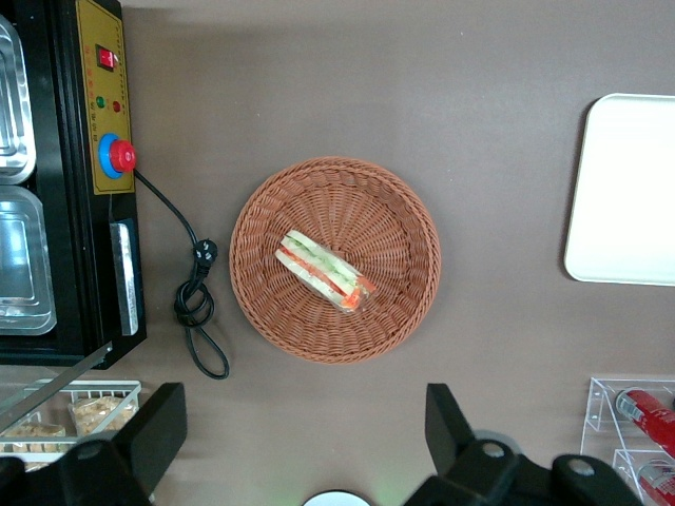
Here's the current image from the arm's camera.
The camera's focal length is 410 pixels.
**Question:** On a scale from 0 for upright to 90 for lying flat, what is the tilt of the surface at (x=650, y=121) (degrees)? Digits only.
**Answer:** 90

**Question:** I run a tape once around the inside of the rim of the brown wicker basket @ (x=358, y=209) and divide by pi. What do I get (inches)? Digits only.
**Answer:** 10.8

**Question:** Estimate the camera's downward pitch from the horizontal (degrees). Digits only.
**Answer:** 79

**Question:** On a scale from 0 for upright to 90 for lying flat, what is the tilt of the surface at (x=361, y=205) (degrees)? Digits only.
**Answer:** 88

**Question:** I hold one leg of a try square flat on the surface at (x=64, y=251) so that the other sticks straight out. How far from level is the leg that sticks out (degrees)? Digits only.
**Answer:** 87

